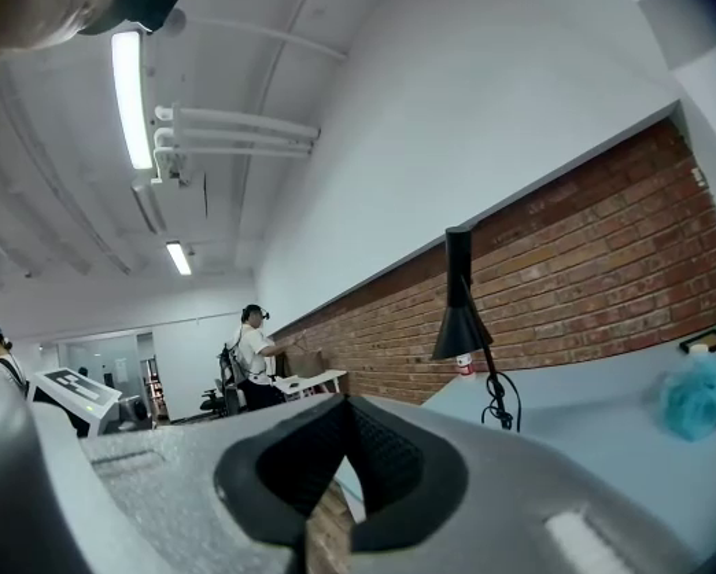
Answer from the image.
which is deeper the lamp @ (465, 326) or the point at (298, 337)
The point at (298, 337)

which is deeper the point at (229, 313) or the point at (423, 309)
The point at (229, 313)

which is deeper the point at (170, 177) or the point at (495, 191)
The point at (170, 177)

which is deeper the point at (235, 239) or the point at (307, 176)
The point at (235, 239)

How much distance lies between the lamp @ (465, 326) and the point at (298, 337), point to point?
Roughly 2.75 m

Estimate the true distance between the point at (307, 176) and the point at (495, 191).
Roughly 1.59 m

